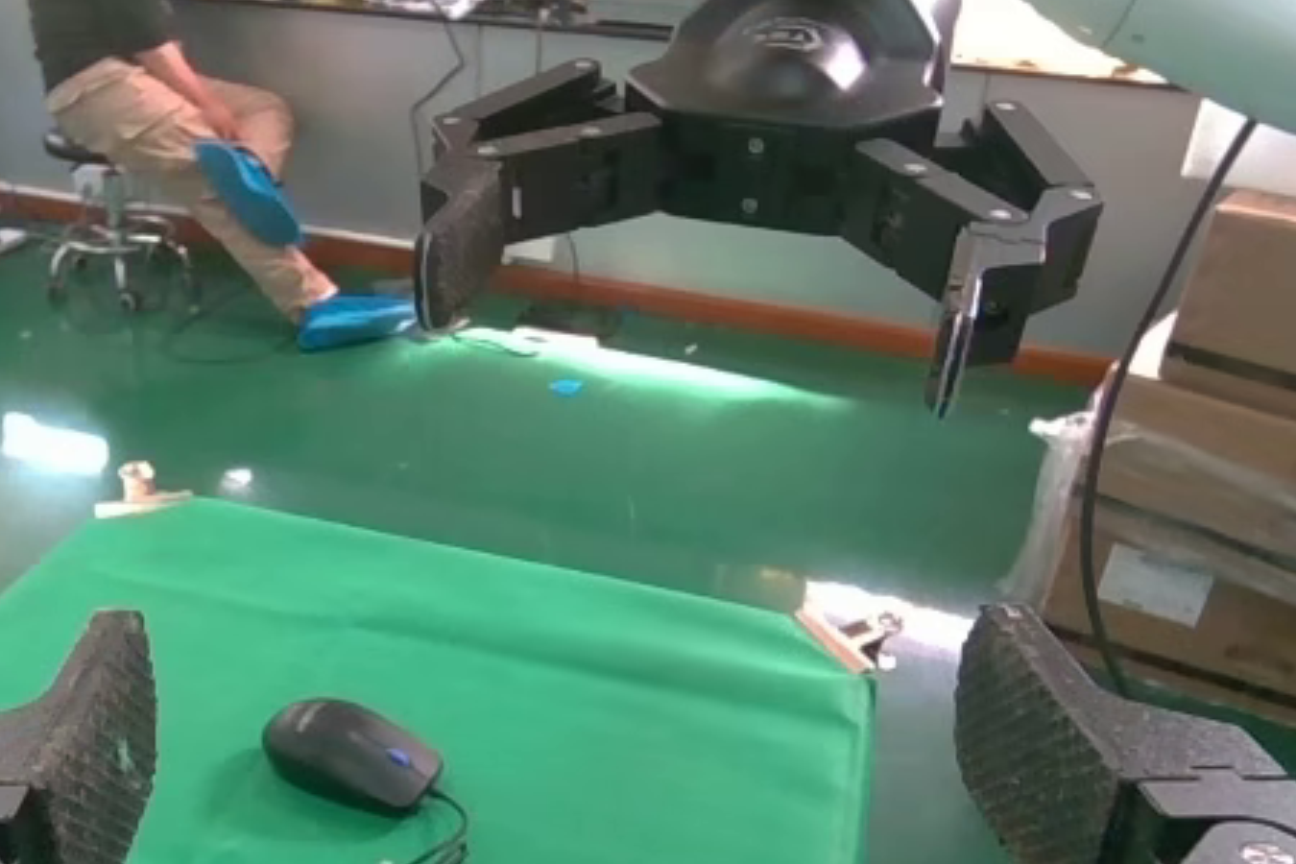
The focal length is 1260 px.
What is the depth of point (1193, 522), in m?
1.907
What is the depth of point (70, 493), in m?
2.712
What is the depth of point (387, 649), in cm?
85.5
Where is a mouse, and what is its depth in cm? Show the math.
Pixel: (352, 753)
Opposite edges: (269, 723), (436, 786)
Apparent size = sqrt((436 - 269)^2 + (786 - 723)^2) = 178 px
Physical size: about 10.4 cm
Depth = focal length * physical size / apparent size = 1260 * 10.4 / 178 = 73.6 cm
